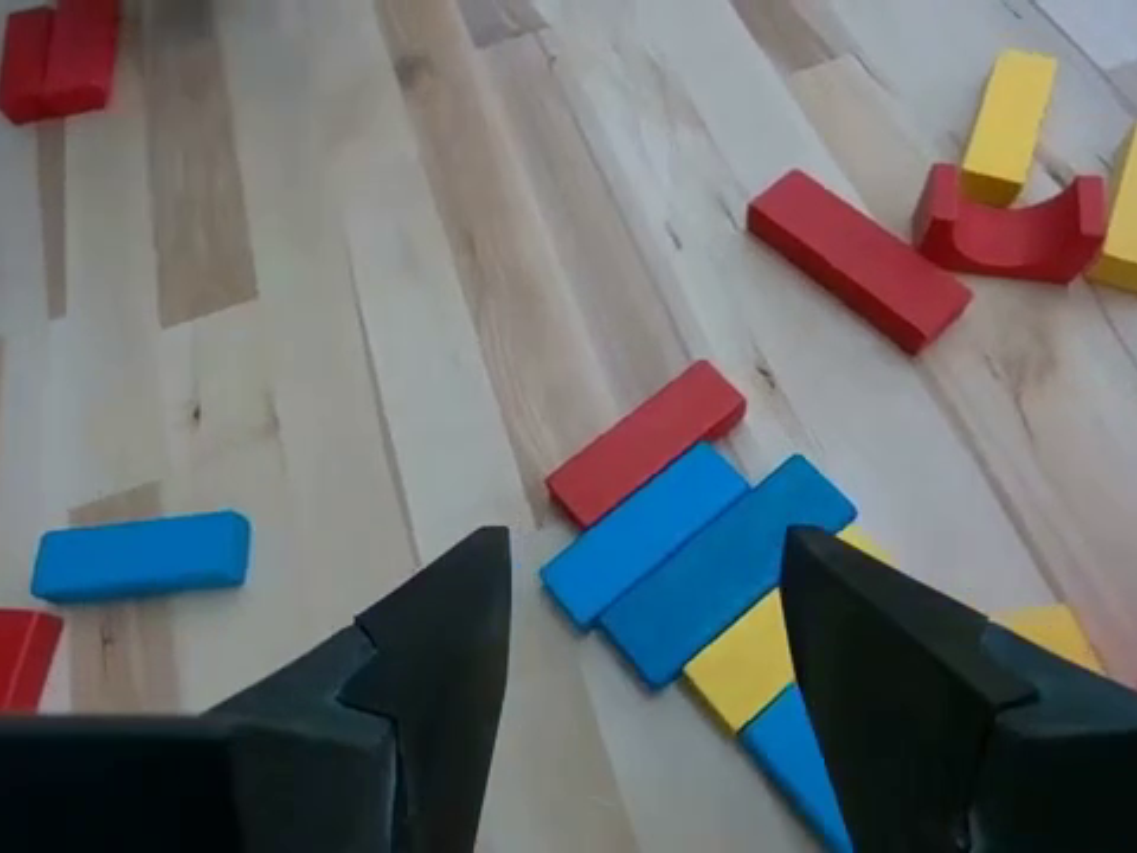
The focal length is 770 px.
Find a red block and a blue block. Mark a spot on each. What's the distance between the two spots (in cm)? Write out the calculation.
Red block: at (692, 411), depth ~ 27.9 cm
Blue block: at (645, 529), depth ~ 26.2 cm
Gap across the image ~ 4.5 cm
Depth gap = 27.9 - 26.2 = 1.7 cm
Straight-line distance = sqrt(gap across the image**2 + depth gap**2) = sqrt(4.5**2 + 1.7**2) = 4.8 cm
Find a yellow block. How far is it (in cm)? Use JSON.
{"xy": [1135, 268], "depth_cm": 28.7}
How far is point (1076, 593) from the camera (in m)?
0.251
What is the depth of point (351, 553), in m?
0.285
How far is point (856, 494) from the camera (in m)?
0.274
